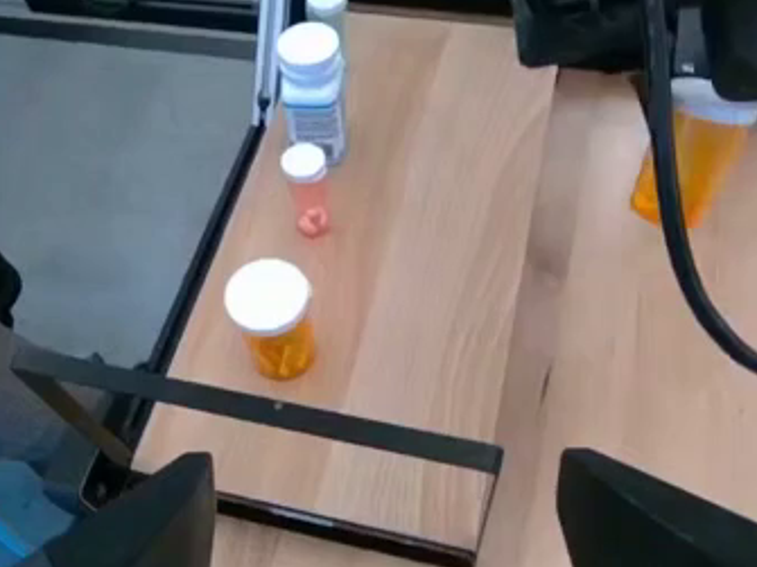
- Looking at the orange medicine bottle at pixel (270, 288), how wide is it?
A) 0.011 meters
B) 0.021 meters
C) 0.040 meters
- C
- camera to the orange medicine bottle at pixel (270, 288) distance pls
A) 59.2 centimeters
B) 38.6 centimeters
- B
